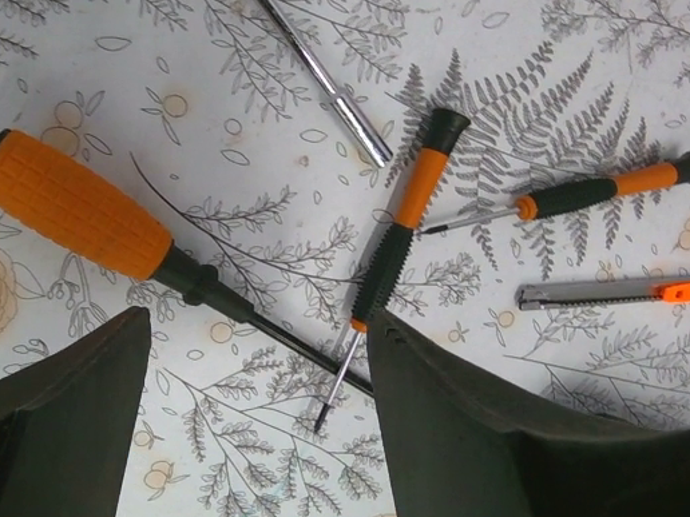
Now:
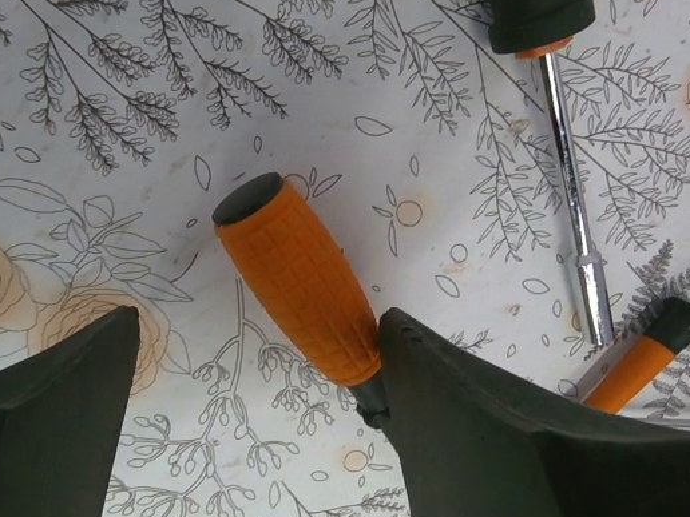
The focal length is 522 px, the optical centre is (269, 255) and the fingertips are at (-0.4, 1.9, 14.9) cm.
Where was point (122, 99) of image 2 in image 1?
out of view
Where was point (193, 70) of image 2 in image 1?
out of view
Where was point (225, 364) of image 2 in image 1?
[71, 278]
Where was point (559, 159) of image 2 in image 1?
[276, 21]
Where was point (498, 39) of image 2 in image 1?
out of view
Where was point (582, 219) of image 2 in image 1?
[317, 64]
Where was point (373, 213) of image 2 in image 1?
[144, 114]
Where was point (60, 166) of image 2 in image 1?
out of view
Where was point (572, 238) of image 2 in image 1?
[319, 83]
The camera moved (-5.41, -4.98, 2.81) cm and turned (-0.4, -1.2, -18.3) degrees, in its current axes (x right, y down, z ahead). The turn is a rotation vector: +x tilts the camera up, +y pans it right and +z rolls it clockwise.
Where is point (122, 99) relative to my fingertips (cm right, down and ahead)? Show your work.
Same point in image 1: out of view, so can't triangulate
Depth by eye ≈ 13.8 cm
Right of the camera = (x - centre x) · depth / focal length = (122 - 269) · 13.8 / 522 = -3.9 cm
Down from the camera = (y - centre y) · depth / focal length = (99 - 255) · 13.8 / 522 = -4.1 cm
From the fingertips = (right, down, depth) - fingertips = (-3.9, -4.1, 13.8) - (-0.4, 1.9, 14.9) = (-3.5, -6.0, -1.1) cm
Would the fingertips close on that exact spot? no
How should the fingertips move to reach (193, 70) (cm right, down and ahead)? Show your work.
Same point in image 1: out of view, so can't triangulate
Depth by eye ≈ 13.9 cm
Right of the camera = (x - centre x) · depth / focal length = (193 - 269) · 13.9 / 522 = -2.0 cm
Down from the camera = (y - centre y) · depth / focal length = (70 - 255) · 13.9 / 522 = -4.9 cm
From the fingertips = (right, down, depth) - fingertips = (-2.0, -4.9, 13.9) - (-0.4, 1.9, 14.9) = (-1.6, -6.8, -1.0) cm
Would the fingertips close on that exact spot? no
